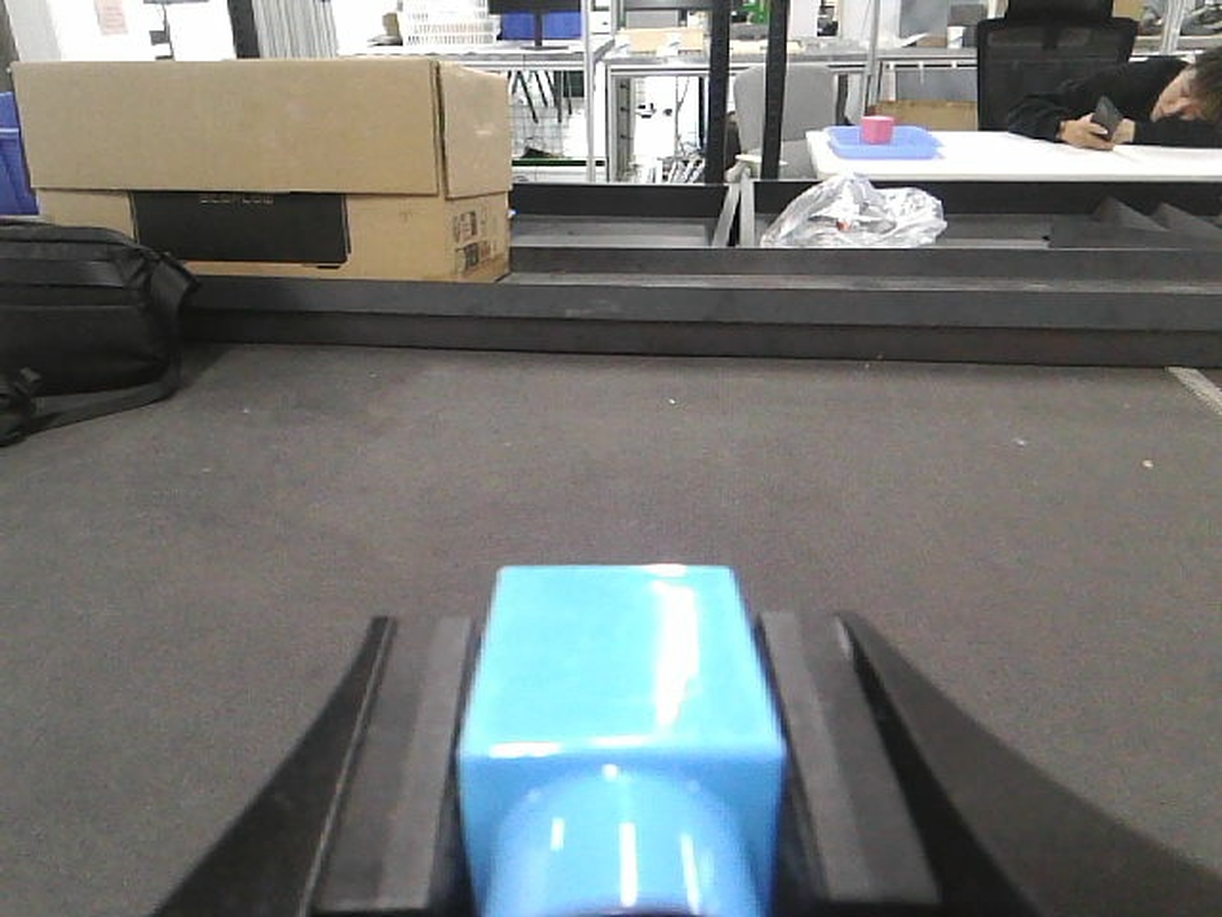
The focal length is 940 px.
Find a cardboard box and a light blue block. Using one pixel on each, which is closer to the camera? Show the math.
Cardboard box: pixel (354, 167), depth ≈ 95.5 cm
Light blue block: pixel (621, 744), depth ≈ 8.4 cm
Depths: 8.4 < 95.5
Answer: light blue block
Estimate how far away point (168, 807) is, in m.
0.46
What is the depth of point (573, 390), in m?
0.90
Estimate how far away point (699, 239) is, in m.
1.64
